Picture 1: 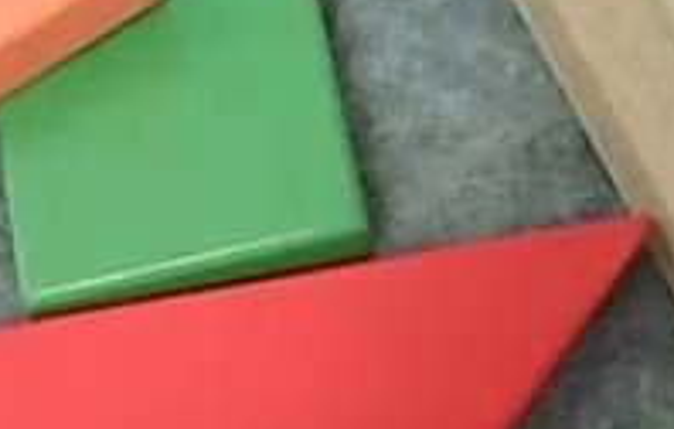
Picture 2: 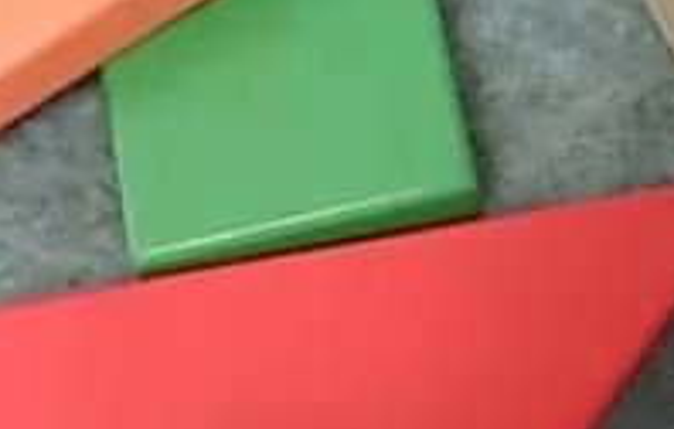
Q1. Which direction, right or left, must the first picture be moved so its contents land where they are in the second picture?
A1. Right

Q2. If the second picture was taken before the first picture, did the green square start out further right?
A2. Yes

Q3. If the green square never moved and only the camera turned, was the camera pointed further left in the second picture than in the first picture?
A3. Yes

